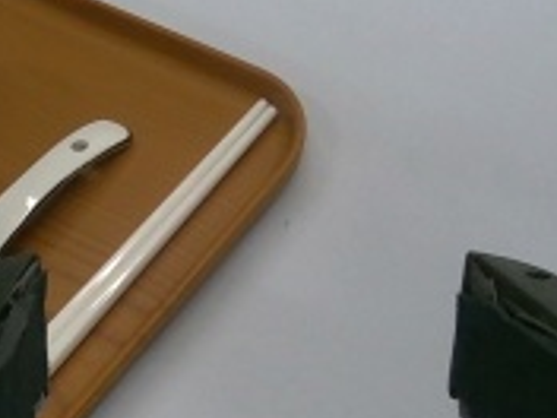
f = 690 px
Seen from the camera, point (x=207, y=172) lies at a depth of 0.236 meters.
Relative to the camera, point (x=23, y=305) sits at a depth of 0.084 meters.
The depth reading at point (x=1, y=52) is 0.292 meters.
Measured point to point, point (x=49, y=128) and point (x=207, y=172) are 0.072 meters apart.
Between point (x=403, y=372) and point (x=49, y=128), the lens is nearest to point (x=403, y=372).
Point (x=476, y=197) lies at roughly 0.230 meters from the camera.
